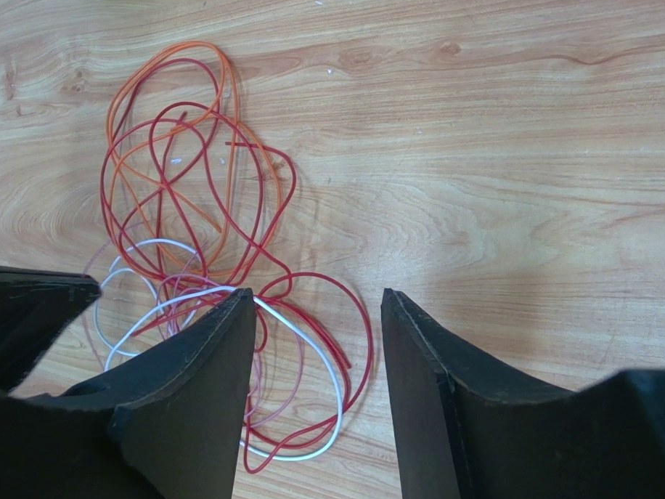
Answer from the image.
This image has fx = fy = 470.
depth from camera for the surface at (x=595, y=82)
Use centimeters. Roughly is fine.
20 cm

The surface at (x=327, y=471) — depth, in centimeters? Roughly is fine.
24 cm

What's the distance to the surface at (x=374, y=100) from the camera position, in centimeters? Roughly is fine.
24 cm

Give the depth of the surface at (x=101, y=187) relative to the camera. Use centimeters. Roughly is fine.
32 cm

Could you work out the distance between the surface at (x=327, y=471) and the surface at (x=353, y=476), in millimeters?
15 mm

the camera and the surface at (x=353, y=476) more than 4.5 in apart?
Yes

